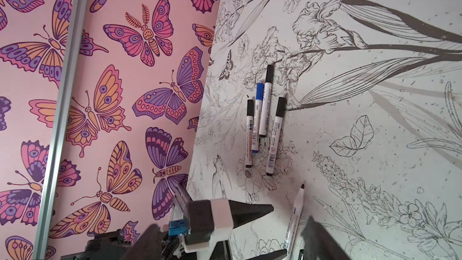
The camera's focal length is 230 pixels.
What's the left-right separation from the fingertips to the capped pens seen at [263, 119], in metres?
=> Approximately 0.065 metres right.
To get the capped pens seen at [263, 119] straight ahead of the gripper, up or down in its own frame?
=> It's down.
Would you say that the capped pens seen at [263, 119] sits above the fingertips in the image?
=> Yes.
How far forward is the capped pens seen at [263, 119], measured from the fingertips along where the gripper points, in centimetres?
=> Roughly 33.4 centimetres.
